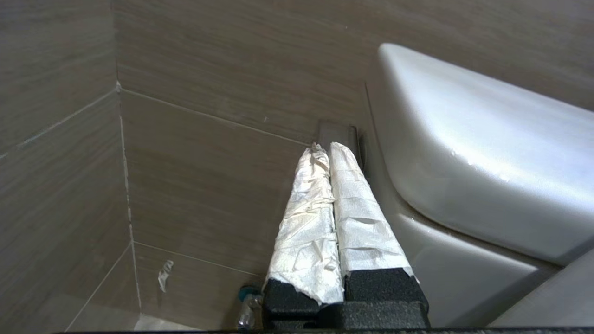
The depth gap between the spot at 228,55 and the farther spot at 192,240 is 0.195 meters.
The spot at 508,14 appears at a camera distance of 0.288 meters.
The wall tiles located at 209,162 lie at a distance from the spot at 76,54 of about 0.186 meters.
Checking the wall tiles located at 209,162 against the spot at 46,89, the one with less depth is the spot at 46,89.
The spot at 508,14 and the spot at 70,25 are 0.414 meters apart.
